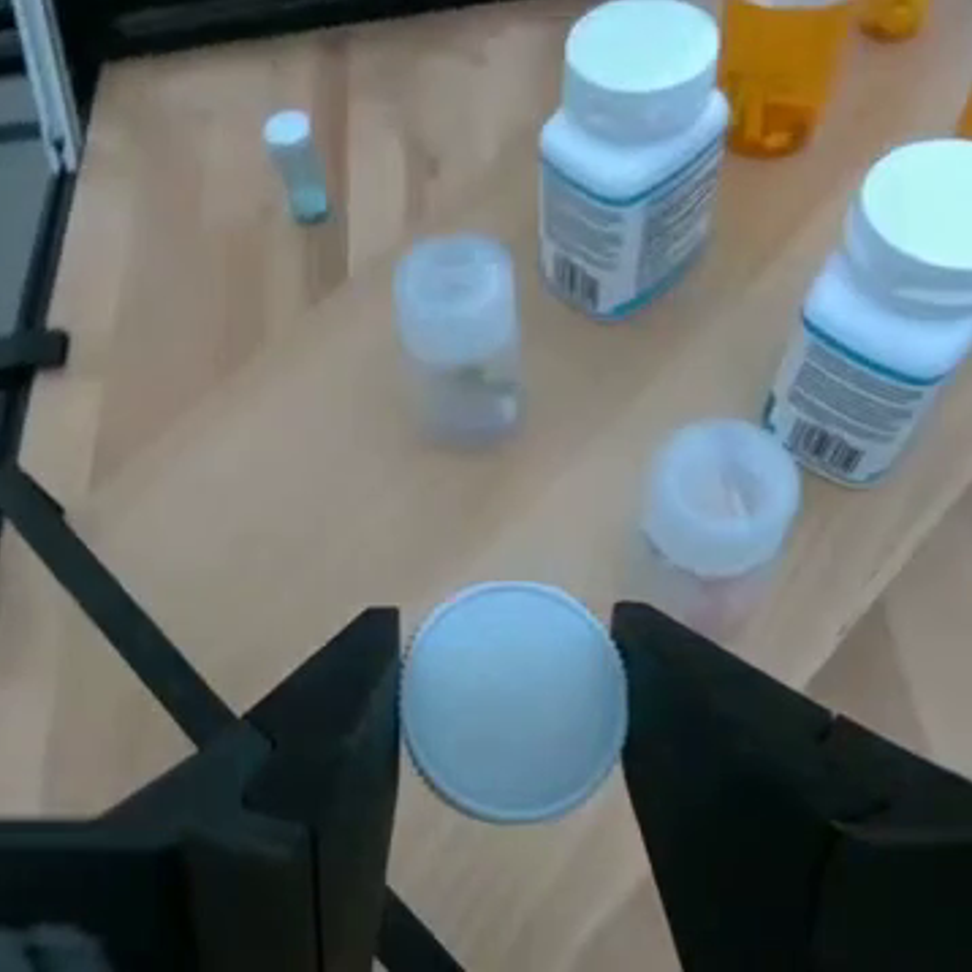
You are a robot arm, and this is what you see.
Input: Looking at the small white-capped bottle at 457,324, how wide is it? Use a full sentence.
Output: A gripper closing on the small white-capped bottle at 457,324 needs an opening of about 3.0 cm.
Input: distance camera the ribbed white cap at 644,44
Use a full sentence.
Output: The distance between the lens and the ribbed white cap at 644,44 is 22.2 cm.
Input: What's the distance from my viewpoint to the small white-capped bottle at 457,324? Use a full sentence.
Output: The image puts the small white-capped bottle at 457,324 at a depth of 21.8 cm.
Input: distance from the small white-capped bottle at 457,324 to the ribbed white cap at 644,44? Use a full sentence.
Output: The 3D distance between the small white-capped bottle at 457,324 and the ribbed white cap at 644,44 comes to 8.7 cm.
